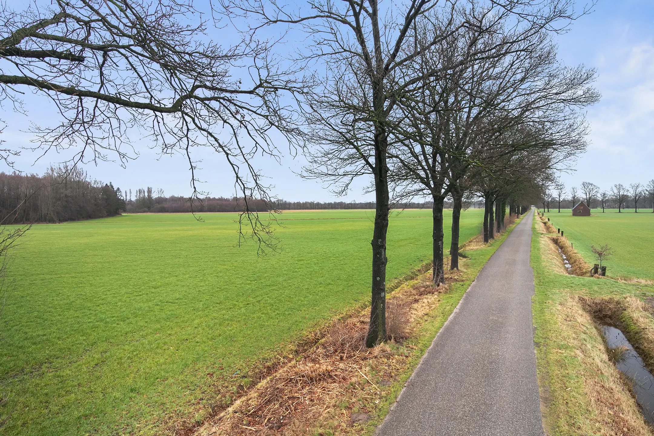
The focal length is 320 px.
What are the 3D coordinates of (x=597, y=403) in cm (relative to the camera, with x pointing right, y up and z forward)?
(461, -316, 542)

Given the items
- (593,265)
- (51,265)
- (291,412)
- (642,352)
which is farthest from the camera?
(51,265)

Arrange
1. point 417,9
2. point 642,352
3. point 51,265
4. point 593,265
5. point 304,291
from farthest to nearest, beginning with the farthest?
point 51,265, point 593,265, point 304,291, point 642,352, point 417,9

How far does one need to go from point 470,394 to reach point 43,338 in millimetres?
12187

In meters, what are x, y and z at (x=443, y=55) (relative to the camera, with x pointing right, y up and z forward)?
(2.74, 3.83, 7.50)

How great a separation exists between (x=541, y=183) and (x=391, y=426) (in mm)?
27504

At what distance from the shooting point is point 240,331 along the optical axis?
412 inches

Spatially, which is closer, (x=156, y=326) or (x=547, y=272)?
(x=156, y=326)

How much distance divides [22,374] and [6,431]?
2.50 meters

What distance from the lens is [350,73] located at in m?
7.37

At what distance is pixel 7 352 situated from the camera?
353 inches

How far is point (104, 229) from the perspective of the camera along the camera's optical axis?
178 feet

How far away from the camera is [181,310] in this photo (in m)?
12.6

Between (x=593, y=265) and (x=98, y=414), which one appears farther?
(x=593, y=265)

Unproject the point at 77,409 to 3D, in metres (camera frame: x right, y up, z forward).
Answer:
(-5.14, -3.95, 6.56)

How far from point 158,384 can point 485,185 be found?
66.0 feet

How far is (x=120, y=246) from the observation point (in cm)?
3197

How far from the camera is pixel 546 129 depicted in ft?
44.0

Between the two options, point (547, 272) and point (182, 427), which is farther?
point (547, 272)

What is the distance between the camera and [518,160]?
46.0 feet

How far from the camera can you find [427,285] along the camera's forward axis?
1354cm

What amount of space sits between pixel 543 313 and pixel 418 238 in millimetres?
27968

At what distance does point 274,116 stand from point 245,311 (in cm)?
927
